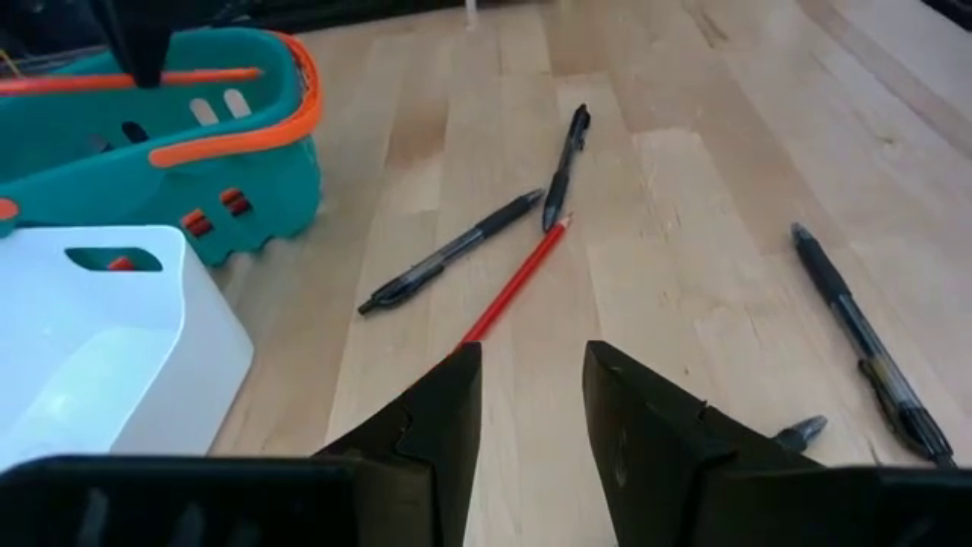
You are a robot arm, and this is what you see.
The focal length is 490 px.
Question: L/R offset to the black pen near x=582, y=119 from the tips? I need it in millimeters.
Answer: Right by 59 mm.

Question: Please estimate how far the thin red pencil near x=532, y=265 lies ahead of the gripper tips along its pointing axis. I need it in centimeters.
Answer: 18.1 cm.

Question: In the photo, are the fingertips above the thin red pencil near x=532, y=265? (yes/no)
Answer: No.

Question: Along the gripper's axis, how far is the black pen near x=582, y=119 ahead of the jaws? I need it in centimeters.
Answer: 29.8 cm.

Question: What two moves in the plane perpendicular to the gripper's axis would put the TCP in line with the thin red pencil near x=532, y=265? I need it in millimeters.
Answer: Right by 14 mm, down by 37 mm.

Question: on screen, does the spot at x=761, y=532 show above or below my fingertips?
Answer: Below.

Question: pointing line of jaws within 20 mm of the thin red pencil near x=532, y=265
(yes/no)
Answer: No.

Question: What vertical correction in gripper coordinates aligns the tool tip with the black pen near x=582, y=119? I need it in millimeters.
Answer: Up by 42 mm.

